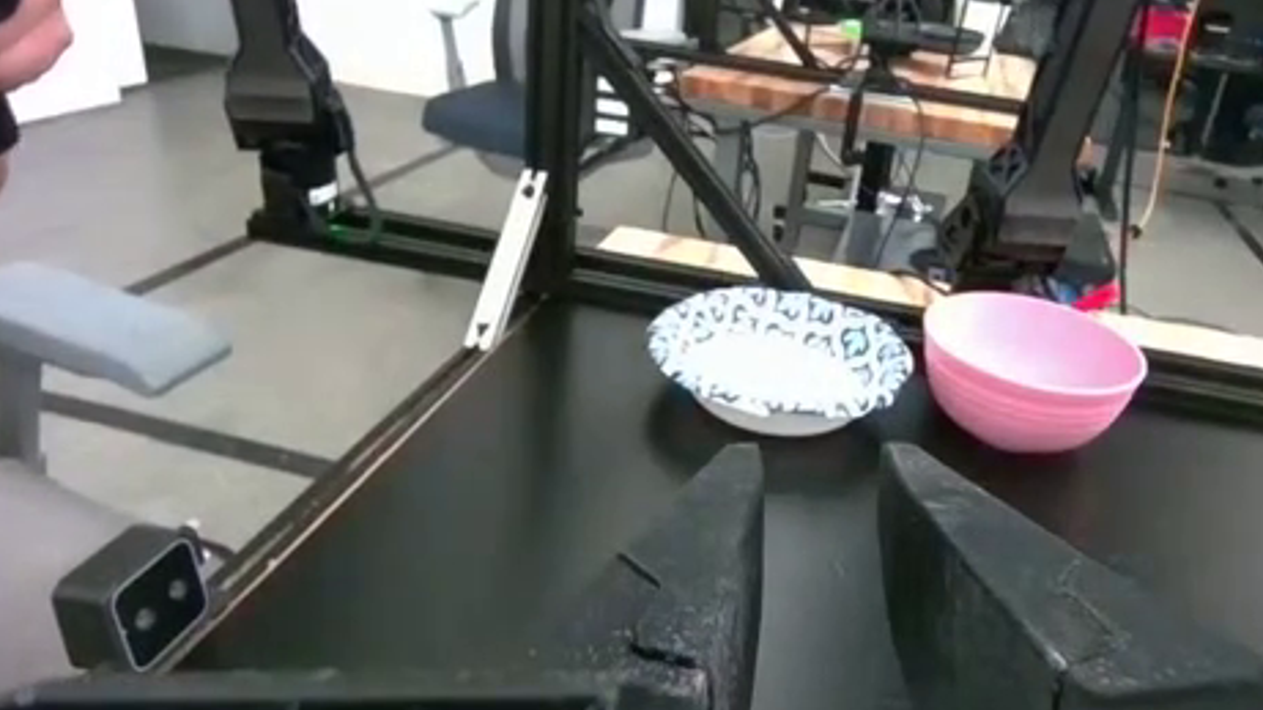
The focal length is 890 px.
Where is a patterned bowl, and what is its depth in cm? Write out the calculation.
Position in the image: (793, 363)
Edge pixels: (647, 344), (902, 380)
Span in pixels = √((902 - 647)² + (380 - 344)²) = 258 px
Real span ≈ 17.8 cm
Distance from the camera = focal length × real span / span in pixels = 890 × 17.8 / 258 = 61.4 cm
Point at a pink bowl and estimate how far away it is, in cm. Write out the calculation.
Position in the image: (1036, 390)
Edge pixels: (927, 372), (1143, 372)
Span in pixels = 1143 - 927 = 216 px
Real span ≈ 14.7 cm
Distance from the camera = focal length × real span / span in pixels = 890 × 14.7 / 216 = 60.6 cm
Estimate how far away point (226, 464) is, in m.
1.880
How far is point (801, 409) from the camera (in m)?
0.567
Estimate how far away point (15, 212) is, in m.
2.907
